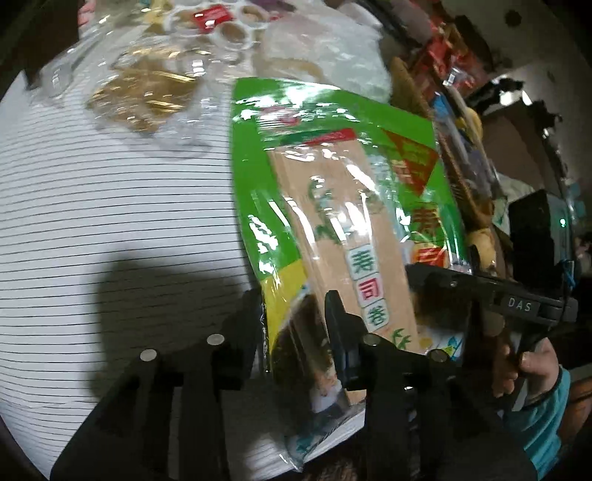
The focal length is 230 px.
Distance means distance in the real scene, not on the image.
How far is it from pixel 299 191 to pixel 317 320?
0.084 meters

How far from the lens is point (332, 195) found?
0.503ft

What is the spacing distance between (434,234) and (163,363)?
219 millimetres

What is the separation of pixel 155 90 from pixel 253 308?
0.161 m

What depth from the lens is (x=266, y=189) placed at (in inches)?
5.61

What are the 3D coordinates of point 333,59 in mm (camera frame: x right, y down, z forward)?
(41, -188, 181)

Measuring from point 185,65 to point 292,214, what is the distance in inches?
6.06

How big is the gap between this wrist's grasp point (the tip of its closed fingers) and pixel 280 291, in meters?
0.009

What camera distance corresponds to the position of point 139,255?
102mm

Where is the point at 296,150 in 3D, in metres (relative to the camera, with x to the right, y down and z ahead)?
(0.001, -0.062, 0.153)

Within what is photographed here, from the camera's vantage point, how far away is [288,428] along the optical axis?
0.379ft

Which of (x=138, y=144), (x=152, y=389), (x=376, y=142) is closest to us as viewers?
(x=152, y=389)

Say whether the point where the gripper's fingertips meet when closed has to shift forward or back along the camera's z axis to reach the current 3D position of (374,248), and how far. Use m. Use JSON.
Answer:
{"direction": "forward", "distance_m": 0.024}

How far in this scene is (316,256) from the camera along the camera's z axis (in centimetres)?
14.2

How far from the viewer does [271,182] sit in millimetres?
144

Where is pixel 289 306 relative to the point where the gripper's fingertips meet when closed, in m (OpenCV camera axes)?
(-0.003, 0.005, 0.002)

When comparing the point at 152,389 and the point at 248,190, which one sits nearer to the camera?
the point at 152,389

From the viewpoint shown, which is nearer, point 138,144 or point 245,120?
point 138,144

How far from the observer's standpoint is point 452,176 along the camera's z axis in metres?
0.258

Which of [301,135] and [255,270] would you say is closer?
[255,270]

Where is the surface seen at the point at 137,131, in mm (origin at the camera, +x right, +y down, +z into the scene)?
(-102, -70, 110)

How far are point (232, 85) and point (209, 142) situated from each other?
6.9 cm

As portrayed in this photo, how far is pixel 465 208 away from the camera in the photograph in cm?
27.9

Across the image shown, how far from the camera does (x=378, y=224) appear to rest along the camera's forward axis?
0.160 meters

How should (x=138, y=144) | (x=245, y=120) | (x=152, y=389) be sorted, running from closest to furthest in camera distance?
1. (x=152, y=389)
2. (x=138, y=144)
3. (x=245, y=120)

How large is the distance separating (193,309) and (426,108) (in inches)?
13.13

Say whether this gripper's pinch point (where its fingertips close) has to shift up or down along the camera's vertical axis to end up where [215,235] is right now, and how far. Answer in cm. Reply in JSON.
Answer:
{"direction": "up", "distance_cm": 3.7}
